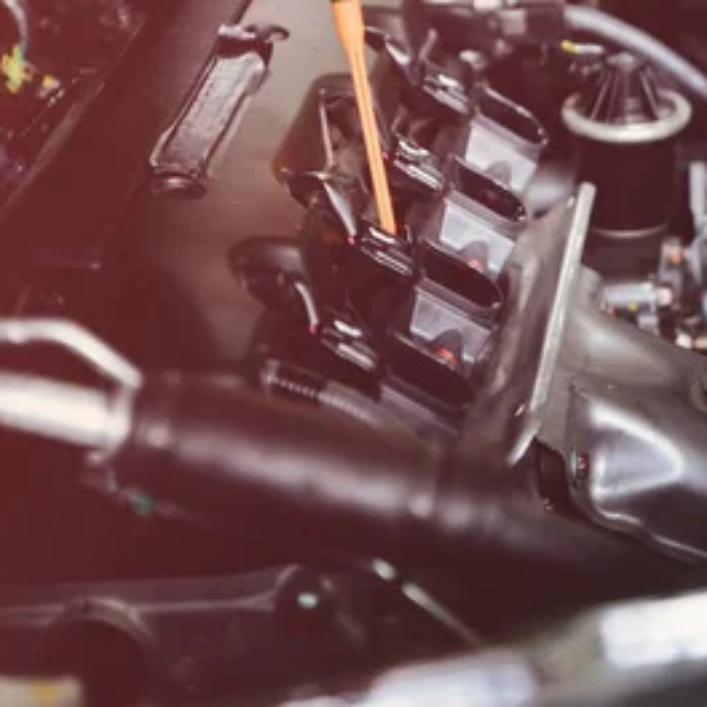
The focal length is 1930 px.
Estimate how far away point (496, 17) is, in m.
1.241
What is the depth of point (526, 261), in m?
1.074
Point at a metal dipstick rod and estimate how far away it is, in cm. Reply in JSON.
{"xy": [346, 17], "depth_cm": 99.1}
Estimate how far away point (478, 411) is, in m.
0.953
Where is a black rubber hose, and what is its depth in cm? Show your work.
Location: (354, 488)
Edge pixels: (135, 424), (665, 579)
Size in pixels = √((665 − 135)² + (579 − 424)²) = 552 px
Actual size ≈ 21.3 cm
Distance from the camera = focal length × actual size / size in pixels = 1930 × 21.3 / 552 = 74.5 cm
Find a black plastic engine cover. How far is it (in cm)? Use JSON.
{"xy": [159, 226], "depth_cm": 92.0}
